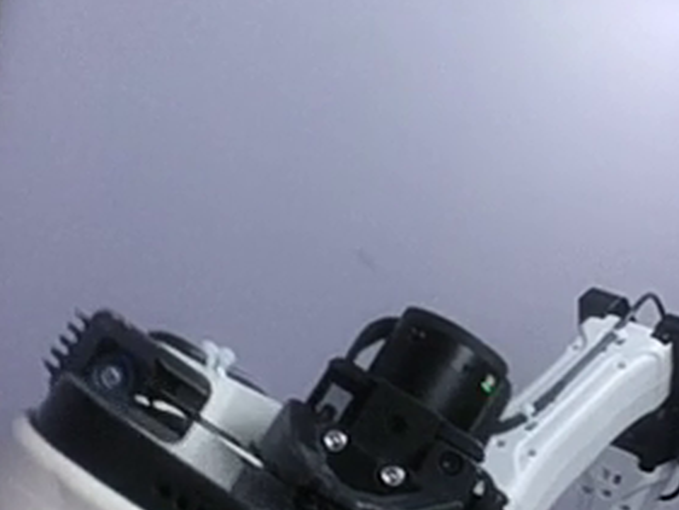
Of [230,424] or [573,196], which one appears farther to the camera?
[573,196]

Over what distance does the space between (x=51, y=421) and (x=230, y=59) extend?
0.782m

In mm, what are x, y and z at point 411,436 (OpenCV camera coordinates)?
(24, 61, 273)

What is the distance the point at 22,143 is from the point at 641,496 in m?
0.732

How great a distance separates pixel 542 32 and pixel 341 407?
0.595 metres

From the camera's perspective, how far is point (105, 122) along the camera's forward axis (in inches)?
34.28

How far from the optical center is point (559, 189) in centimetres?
79.5

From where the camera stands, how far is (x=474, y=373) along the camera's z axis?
1.153ft

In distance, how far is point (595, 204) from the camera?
2.594 ft

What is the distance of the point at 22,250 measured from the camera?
0.907m

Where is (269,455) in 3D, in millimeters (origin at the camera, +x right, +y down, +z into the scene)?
(-22, 60, 247)

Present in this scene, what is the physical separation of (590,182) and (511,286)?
131 millimetres

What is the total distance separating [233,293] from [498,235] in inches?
11.08

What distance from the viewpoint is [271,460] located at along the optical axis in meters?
0.242

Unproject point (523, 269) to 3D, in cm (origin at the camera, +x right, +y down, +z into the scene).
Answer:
(18.2, 1.4, 81.1)

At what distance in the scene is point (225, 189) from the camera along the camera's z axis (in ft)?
2.807

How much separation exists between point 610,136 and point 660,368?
1.155ft

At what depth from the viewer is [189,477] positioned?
8.9 centimetres

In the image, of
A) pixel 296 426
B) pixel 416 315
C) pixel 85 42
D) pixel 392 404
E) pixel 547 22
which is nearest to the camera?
pixel 296 426

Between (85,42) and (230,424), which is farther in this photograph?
(85,42)

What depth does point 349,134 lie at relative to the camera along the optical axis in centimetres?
82.6

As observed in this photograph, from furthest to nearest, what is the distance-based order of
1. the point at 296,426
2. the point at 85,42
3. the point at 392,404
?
the point at 85,42
the point at 392,404
the point at 296,426

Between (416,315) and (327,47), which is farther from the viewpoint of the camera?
(327,47)
